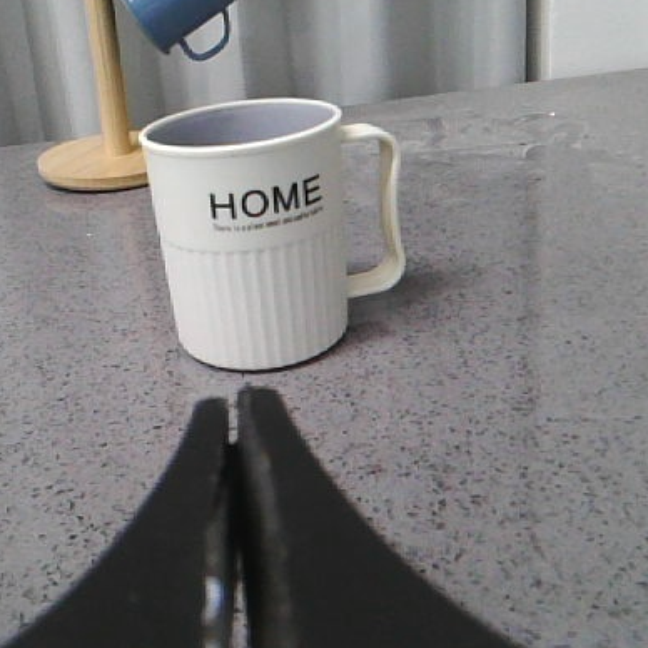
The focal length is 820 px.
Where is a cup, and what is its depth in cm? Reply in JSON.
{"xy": [251, 236], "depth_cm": 31.2}
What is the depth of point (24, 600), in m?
0.23
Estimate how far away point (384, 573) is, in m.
0.07
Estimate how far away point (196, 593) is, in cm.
6.8
